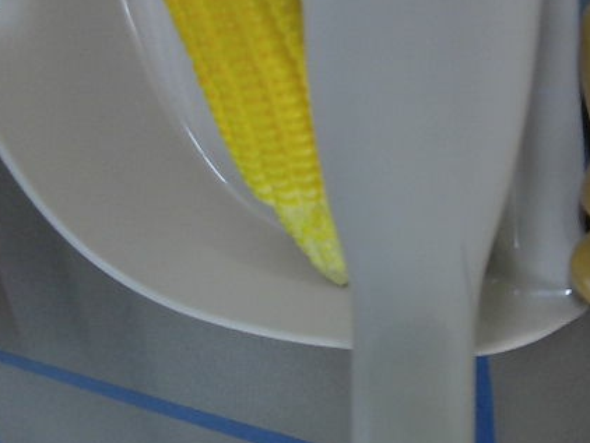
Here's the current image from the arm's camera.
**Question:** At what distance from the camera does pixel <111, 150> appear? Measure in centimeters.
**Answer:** 22.2cm.

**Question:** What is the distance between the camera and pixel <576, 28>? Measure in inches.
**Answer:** 5.9in.

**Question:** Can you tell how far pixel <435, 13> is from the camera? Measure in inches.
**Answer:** 4.8in.

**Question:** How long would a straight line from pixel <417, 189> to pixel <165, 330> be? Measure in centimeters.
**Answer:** 21.8cm.

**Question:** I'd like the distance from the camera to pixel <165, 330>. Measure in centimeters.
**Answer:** 31.6cm.

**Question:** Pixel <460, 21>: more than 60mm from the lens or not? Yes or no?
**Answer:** Yes.

